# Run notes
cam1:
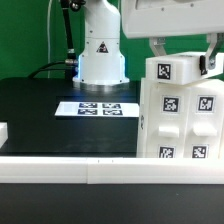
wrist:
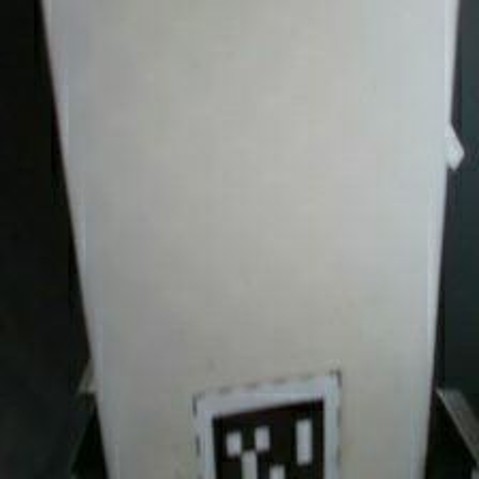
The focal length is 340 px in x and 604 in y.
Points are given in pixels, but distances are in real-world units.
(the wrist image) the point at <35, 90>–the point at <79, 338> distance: 94 mm
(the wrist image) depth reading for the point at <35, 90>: 204 mm
